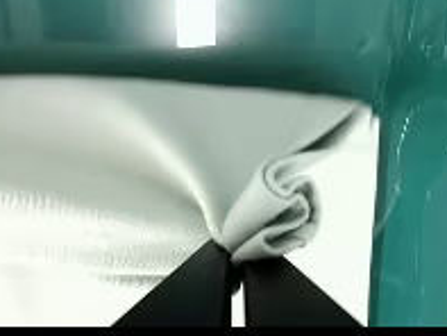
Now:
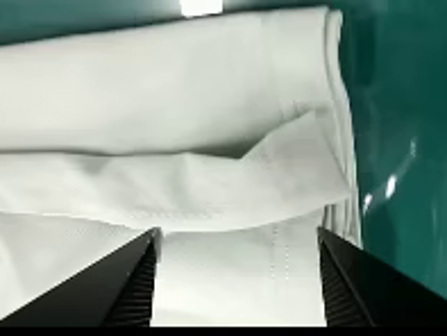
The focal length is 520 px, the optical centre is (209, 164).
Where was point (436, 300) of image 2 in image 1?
on the gripper
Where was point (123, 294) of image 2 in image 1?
on the gripper
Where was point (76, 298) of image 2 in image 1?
on the gripper
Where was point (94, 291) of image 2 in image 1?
on the gripper
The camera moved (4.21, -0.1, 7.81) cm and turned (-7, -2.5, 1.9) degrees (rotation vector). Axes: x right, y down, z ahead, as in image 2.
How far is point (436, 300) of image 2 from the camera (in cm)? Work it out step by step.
In image 1: it moves with the camera, so can't triangulate
Depth ≈ 11.8 cm
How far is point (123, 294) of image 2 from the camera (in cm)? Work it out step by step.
In image 1: it moves with the camera, so can't triangulate
Depth ≈ 12.7 cm
